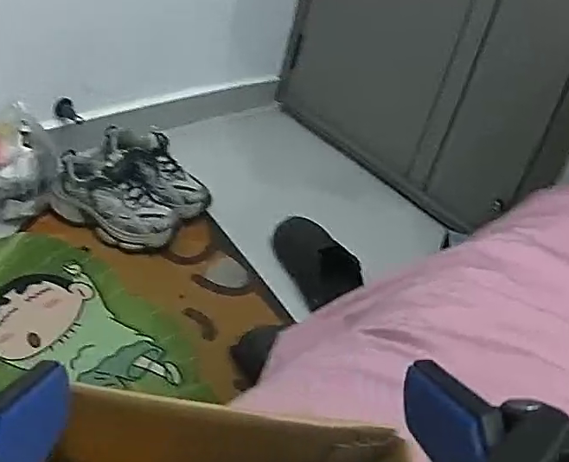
> is point 61,287 more distant from the lens than point 357,219
Answer yes or no.
No
> What distance is point 386,404 from the camera at, in feet?
~1.3 feet
> How far does the camera sit from point 348,242, in feet?
~4.4 feet
> I need the actual distance from point 357,219 to point 61,287, not the on-screen one. (in feet)
~2.2 feet
> point 429,57 further than 2 feet from cam
Answer yes or no.
Yes
> Say the depth of point 364,224. (in feet)
~4.6 feet
